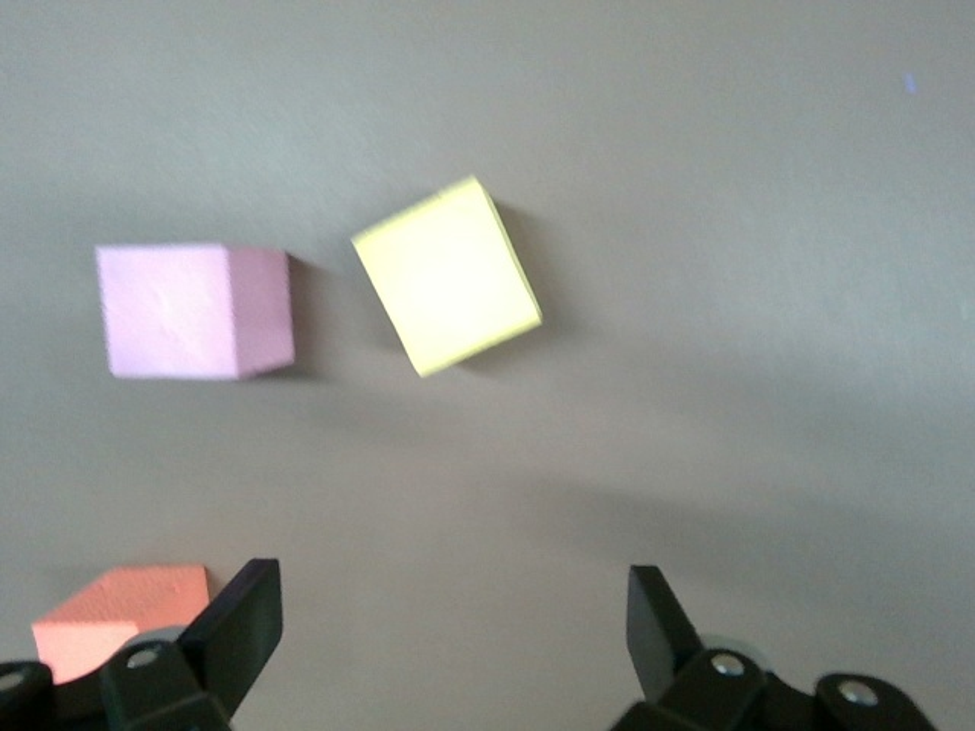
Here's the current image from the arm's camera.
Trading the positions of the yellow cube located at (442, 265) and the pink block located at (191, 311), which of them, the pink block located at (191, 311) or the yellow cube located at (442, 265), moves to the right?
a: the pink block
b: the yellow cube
a
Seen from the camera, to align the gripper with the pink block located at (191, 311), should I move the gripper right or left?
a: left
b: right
a
